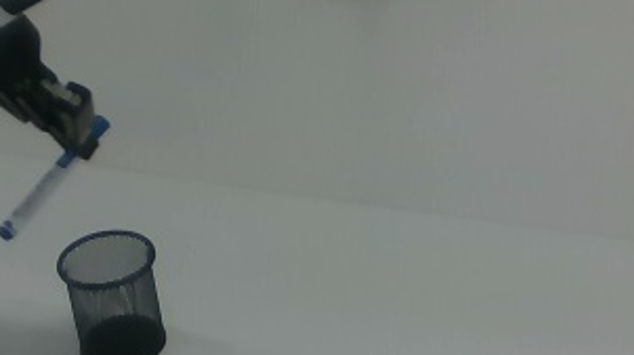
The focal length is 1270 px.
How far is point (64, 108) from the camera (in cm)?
101.9
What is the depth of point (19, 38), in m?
0.992
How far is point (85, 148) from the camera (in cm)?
110.2
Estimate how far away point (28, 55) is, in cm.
100.2
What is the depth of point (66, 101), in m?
1.022
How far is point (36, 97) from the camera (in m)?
1.032
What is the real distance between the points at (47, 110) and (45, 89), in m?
0.038
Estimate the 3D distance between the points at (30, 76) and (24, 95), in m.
0.030
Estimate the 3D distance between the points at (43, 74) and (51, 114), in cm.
5.2
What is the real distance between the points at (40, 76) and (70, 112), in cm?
3.7
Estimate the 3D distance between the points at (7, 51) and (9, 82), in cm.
2.8
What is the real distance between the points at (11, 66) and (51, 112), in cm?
8.0
